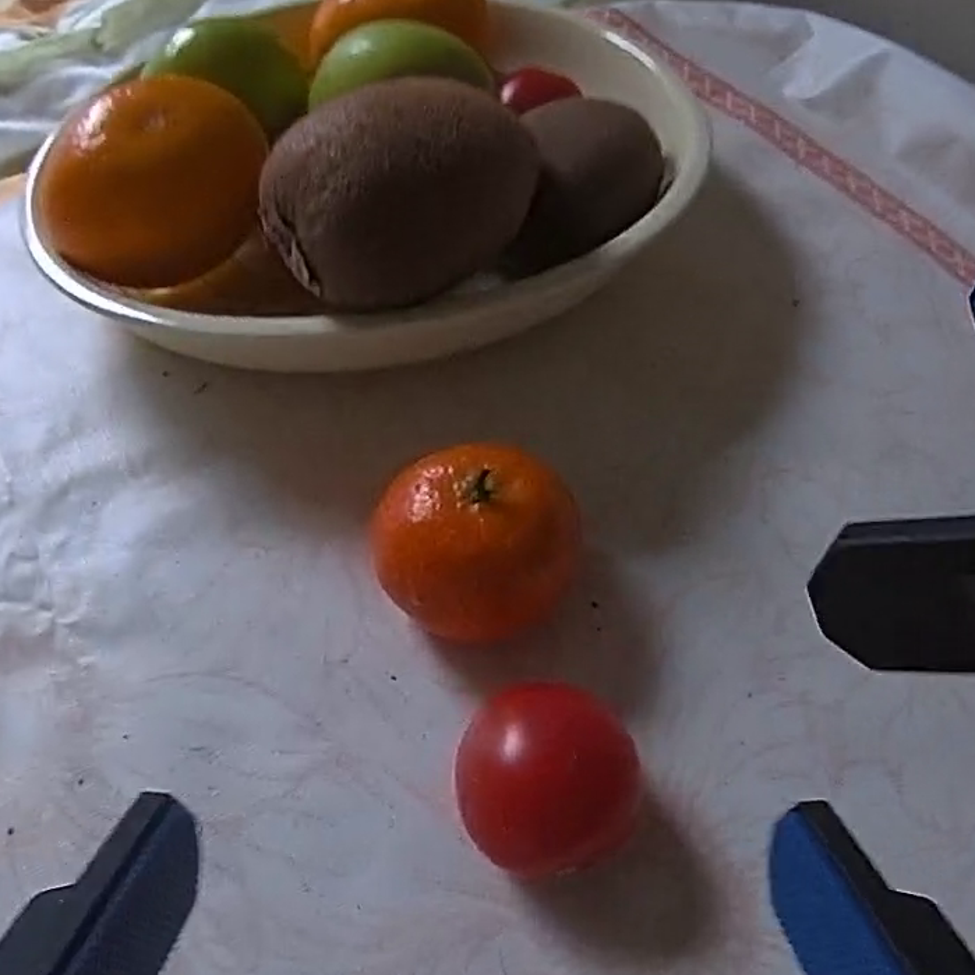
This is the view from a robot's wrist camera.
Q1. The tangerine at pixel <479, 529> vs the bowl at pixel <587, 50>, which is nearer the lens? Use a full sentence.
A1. Between the bowl at pixel <587, 50> and the tangerine at pixel <479, 529>, the nearer to the camera turns out to be the tangerine.

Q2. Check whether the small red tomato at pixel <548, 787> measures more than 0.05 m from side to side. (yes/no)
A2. no

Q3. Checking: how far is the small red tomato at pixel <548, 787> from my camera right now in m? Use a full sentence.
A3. The z-distance from the camera to the small red tomato at pixel <548, 787> is 0.130 m.

